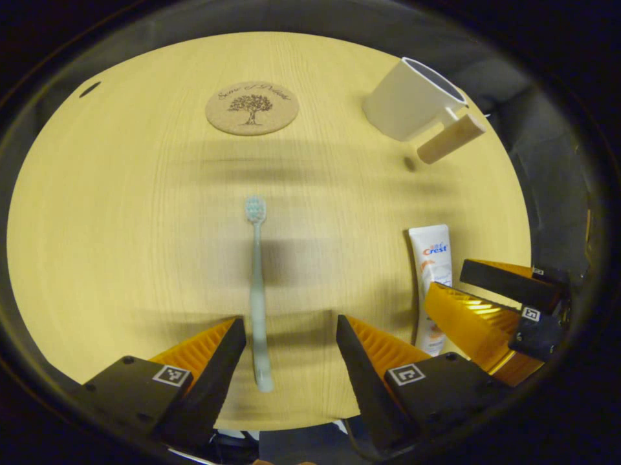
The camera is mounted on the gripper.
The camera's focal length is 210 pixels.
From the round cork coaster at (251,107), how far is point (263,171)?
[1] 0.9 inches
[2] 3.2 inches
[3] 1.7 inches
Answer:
2
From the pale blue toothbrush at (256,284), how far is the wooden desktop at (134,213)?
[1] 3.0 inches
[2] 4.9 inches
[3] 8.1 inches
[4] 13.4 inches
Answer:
2
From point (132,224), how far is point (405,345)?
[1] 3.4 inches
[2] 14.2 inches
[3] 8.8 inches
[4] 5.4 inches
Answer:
3
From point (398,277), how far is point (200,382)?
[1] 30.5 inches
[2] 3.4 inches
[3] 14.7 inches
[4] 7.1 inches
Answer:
4
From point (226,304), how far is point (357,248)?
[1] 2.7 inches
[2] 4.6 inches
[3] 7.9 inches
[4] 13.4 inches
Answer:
2
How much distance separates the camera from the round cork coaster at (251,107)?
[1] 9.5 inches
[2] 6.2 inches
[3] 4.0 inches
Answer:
2
